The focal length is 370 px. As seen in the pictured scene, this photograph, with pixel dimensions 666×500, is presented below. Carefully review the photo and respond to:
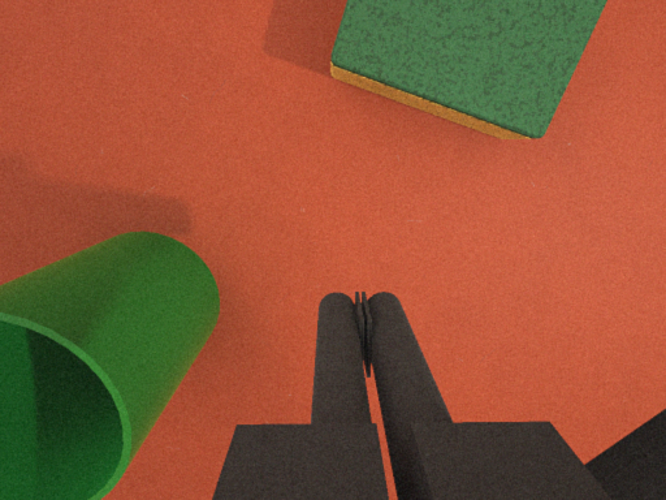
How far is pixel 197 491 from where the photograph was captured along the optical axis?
282 millimetres

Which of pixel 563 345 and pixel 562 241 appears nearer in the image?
pixel 562 241

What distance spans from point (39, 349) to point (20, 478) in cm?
6.6

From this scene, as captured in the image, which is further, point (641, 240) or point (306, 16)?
point (641, 240)

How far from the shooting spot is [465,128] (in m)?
0.211

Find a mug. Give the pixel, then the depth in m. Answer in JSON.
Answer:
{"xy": [124, 336], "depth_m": 0.142}

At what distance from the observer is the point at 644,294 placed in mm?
240

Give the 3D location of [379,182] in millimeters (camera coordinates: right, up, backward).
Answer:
(27, 40, -219)

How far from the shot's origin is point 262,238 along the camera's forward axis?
22.8 centimetres

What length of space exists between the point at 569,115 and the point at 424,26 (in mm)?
108

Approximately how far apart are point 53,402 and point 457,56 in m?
0.261

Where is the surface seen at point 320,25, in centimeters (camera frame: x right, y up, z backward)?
(-0.7, 11.9, -19.6)

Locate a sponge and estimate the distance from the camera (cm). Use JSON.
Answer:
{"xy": [467, 57], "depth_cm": 16.5}

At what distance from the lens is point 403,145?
0.698 feet

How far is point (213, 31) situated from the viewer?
0.643 feet

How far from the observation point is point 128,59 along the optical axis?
7.84 inches

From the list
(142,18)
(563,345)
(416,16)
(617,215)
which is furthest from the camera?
(563,345)

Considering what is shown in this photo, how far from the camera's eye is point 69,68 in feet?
0.657

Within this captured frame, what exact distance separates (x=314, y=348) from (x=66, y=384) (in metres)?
0.142
